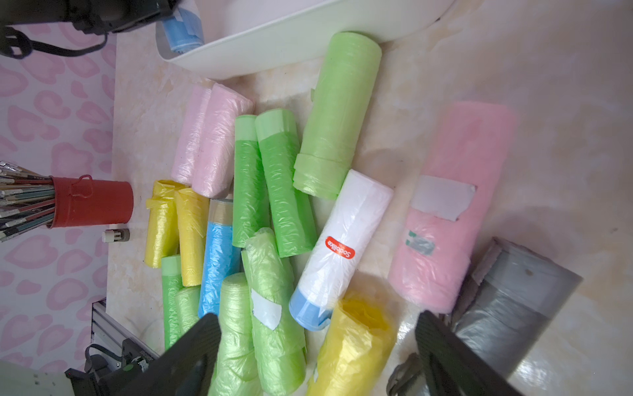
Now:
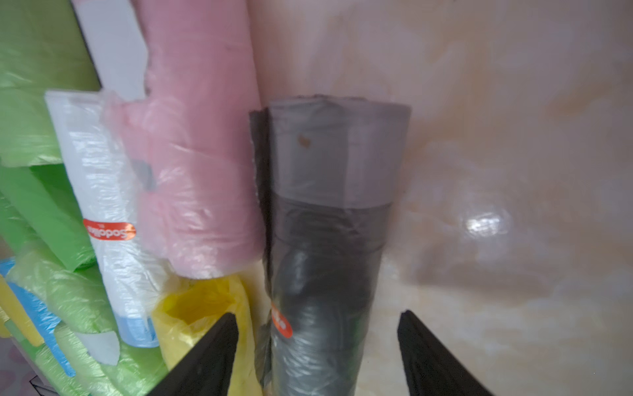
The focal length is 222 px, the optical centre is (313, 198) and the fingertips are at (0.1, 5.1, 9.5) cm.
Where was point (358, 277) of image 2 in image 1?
[522, 352]
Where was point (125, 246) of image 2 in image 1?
[344, 261]
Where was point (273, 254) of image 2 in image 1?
[468, 314]
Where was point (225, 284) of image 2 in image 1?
[375, 311]
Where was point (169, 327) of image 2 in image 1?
[356, 324]
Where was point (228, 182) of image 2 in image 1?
[463, 267]
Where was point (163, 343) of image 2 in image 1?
[341, 332]
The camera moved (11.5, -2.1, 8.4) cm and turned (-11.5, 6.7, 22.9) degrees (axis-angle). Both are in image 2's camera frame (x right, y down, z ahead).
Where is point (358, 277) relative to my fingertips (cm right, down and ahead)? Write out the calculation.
Match in image 1: (522, 352)
Lens distortion: small
Corrected for the turn = (522, 352) rotated by (11.5, -6.7, -22.9) degrees = (493, 213)
Shift in x = 493 - 358 = 135 px
Pixels from centre = 493 - 313 = 180 px
Depth = (focal length * move right - pixels from centre * move ahead) / shift = (222 * 11.5 - 180 * 8.4) / 135 = (2553 - 1512) / 135 = 1041 / 135 = 7.7 cm
Right of the camera ≈ 1.6 cm
Down from the camera ≈ 2.5 cm
Offset = (right, down, depth) - fingertips = (1.6, 2.5, 7.7) - (0.1, 5.1, 9.5) = (1.5, -2.6, -1.8) cm
Is that point where the fingertips would close? no
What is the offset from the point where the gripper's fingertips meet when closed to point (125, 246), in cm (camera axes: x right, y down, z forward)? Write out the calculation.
Match in image 1: (344, 261)
Lens distortion: small
Corrected for the turn = (344, 261) rotated by (11.5, -6.7, -22.9) degrees = (330, 204)
Shift in x = 330 - 125 = 205 px
Pixels from centre = 330 - 313 = 17 px
Depth = (focal length * move right - pixels from centre * move ahead) / shift = (222 * 11.5 - 17 * 8.4) / 205 = (2553 - 142.8) / 205 = 2410.2 / 205 = 11.8 cm
Right of the camera ≈ -10.0 cm
Down from the camera ≈ 2.3 cm
Offset = (right, down, depth) - fingertips = (-10.0, 2.3, 11.8) - (0.1, 5.1, 9.5) = (-10.1, -2.8, 2.3) cm
Is that point where the fingertips would close? no
